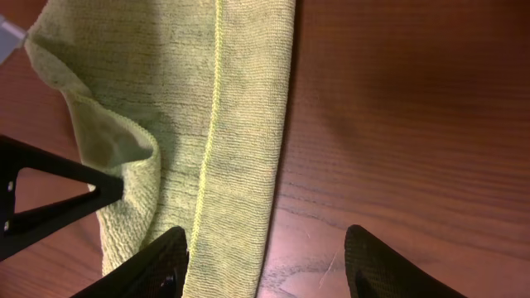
Input: Give the lateral move that would center the gripper on the cloth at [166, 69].
A) right: 7.4 cm B) left: 7.4 cm
Output: B
Input: For pointing straight at the cloth, is the needed shift up or down in the camera frame?
A) down B) up
Output: B
Input: Still short of the cloth after the jaws advance 7 cm straight ahead?
A) No B) Yes
Output: B
